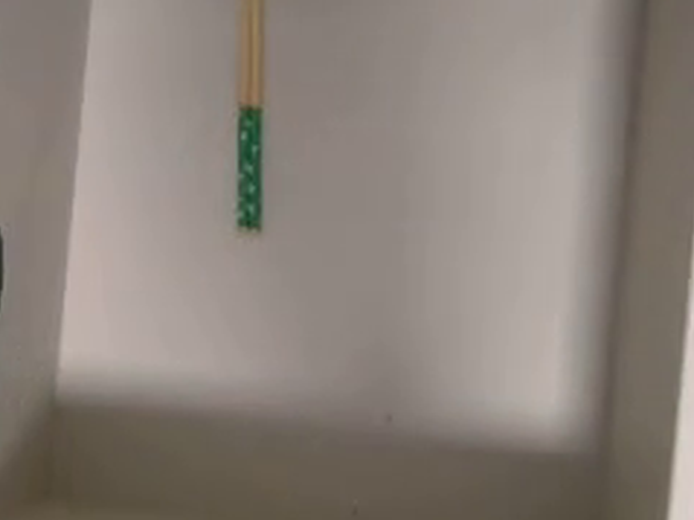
How far is the spot at pixel (439,27) from me, looking through this camera?
[1] 31.4 cm
[2] 84.6 cm
[3] 51.6 cm
[4] 138.9 cm
=> [3]
So how far away from us is the spot at pixel (393,286) in this picture?
[1] 16.9 cm
[2] 9.6 cm
[3] 29.7 cm
[4] 52.3 cm
=> [4]
does the camera sit more than 90 cm from the spot at pixel (590,315)
[1] Yes
[2] No
=> [2]
distance camera the spot at pixel (169,509)
[1] 111.3 cm
[2] 54.1 cm
=> [2]
Distance of the spot at pixel (378,486) from the lens?
[1] 11.4 cm
[2] 53.1 cm
[3] 24.6 cm
=> [2]
What's the distance from my viewpoint to the spot at pixel (59,251)?
[1] 51.6 cm
[2] 23.8 cm
=> [1]
Say the depth of the spot at pixel (82,198).
[1] 27.4 cm
[2] 52.8 cm
=> [2]
